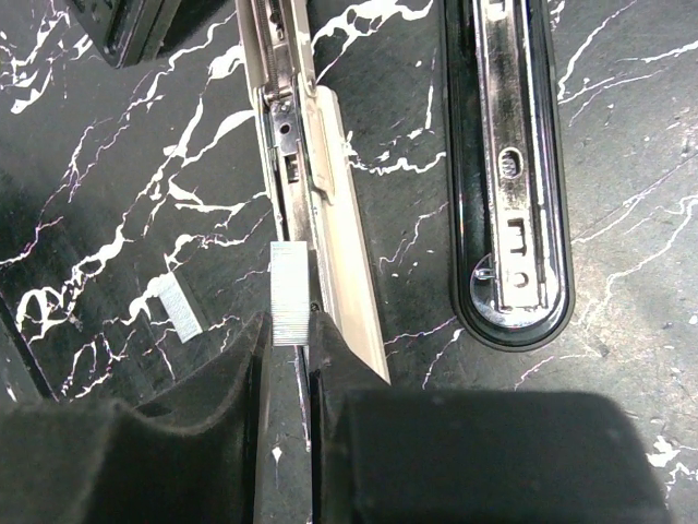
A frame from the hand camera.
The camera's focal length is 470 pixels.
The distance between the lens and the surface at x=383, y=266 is 194mm.
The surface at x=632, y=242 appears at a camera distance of 170mm.
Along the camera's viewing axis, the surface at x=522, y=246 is 153mm out.
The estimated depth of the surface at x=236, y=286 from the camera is 212mm.
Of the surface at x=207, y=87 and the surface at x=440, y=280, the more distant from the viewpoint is the surface at x=207, y=87.
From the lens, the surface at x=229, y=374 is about 91mm away.
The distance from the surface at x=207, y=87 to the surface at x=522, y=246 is 158mm.
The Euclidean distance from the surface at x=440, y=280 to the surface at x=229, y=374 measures 114mm.
